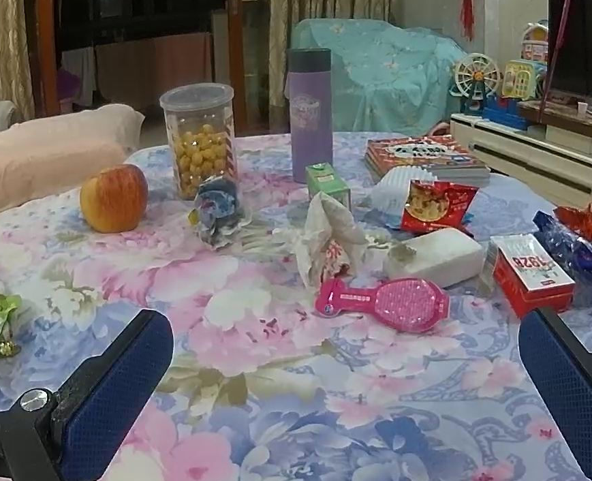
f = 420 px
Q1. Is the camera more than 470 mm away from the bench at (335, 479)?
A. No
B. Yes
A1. A. No

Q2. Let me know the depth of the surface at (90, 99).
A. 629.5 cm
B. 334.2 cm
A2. B. 334.2 cm

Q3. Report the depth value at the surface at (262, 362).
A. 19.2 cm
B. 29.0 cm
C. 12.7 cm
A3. B. 29.0 cm

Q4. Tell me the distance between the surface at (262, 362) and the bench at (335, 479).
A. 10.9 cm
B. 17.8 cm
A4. A. 10.9 cm

